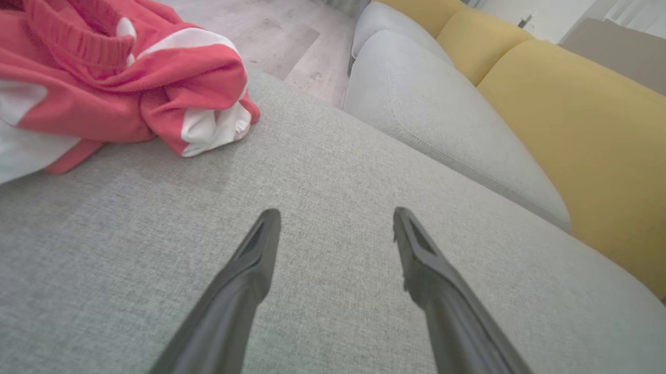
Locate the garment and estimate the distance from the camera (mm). x=107, y=81, 146 millimeters
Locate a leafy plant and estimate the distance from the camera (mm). I'd need a view that shows the leafy plant, and this one doesn't.
